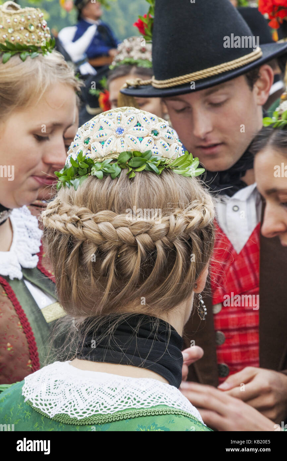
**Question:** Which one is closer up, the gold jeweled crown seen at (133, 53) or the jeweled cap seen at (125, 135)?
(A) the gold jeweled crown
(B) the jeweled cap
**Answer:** B

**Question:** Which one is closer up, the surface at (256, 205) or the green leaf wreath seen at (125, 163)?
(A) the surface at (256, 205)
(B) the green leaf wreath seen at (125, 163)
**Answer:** B

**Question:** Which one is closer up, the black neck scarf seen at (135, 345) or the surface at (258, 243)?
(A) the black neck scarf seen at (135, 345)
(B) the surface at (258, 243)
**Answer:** A

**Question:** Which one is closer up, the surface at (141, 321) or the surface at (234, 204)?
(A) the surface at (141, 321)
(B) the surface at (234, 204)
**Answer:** A

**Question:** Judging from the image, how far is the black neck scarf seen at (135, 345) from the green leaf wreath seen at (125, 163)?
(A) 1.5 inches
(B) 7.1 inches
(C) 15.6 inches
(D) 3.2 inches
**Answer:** B

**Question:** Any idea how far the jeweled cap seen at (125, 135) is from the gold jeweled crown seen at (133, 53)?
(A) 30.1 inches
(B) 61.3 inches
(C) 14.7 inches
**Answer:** A

